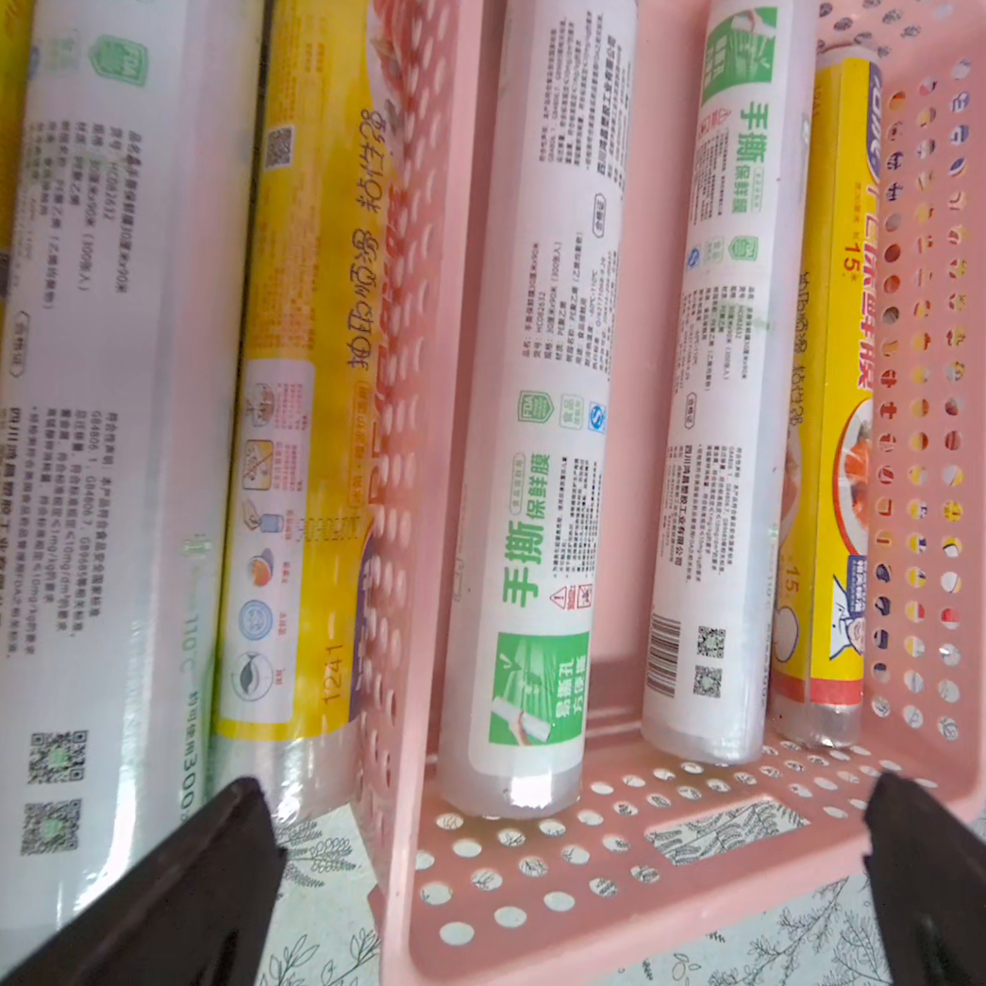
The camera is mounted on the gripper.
to point at the basket seen at (x=727, y=912) how must the gripper move in left right and up down
Answer in cm. No need to be exact.
right by 4, down by 11
Sideways adjustment for the thin yellow roll seen at (x=317, y=346)? Answer in cm. No need to be exact.
left by 7
Where is the thin yellow roll seen at (x=317, y=346) vertically relative to where my hand is pointing, in the wrist camera image? Answer in cm. No need to be exact.
up by 3
Determine if the end effector, advanced 4 cm along its pointing direction, would still be short of the thin yellow roll seen at (x=317, y=346). True or false?
true
how far forward must the claw go to be level with the basket seen at (x=727, y=912)
Answer in cm. No need to be exact.
4
